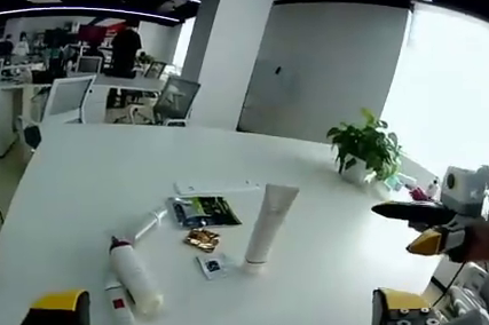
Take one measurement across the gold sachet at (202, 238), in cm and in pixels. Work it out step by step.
Actual size ≈ 6.5 cm
Endpoints: (189, 232), (217, 246)
Size in the image = √((217 - 189)² + (246 - 232)²) = 31 px
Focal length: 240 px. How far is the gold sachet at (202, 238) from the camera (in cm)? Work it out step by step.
Depth = focal length · actual size / size in the image = 240 · 6.5 / 31 = 50.3 cm
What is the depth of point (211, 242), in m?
0.49
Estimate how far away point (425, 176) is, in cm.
184.6
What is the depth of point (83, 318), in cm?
7.9
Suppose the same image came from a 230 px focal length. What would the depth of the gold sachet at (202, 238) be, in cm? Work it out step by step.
Depth = focal length · actual size / size in the image = 230 · 6.5 / 31 = 48.2 cm
